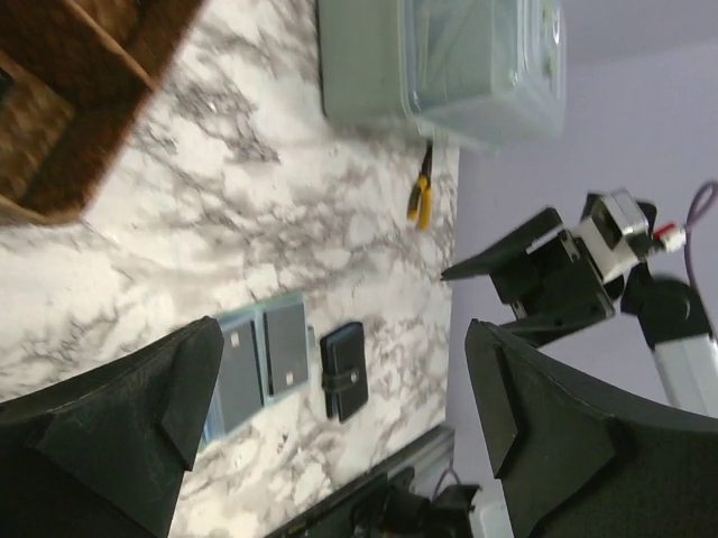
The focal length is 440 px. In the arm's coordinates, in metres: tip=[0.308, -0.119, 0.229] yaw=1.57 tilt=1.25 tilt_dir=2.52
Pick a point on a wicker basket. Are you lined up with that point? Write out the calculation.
Wicker basket: pixel (81, 61)
Where the gripper would land if lowered vertically: (34, 308)
Gap right in the image: about -0.002 m
Gap up in the image: about 0.133 m
Image right, in the arm's axes = (cos(yaw), sin(yaw)) = (cos(1.57), sin(1.57)) = (0.001, 1.000)
Image up, in the arm's axes = (-sin(yaw), cos(yaw)) = (-1.000, 0.001)
Move = gap right * image right + gap up * image up = -0.002 * (0.001, 1.000) + 0.133 * (-1.000, 0.001) = (-0.133, -0.002) m
Goal = tip + move = (0.308, -0.119) + (-0.133, -0.002) = (0.175, -0.121) m
Length of the move = sqrt((-0.133)^2 + (-0.002)^2) = 0.133 m
Lined up (within 0.02 m)? 0.133 >= 0.02, so no
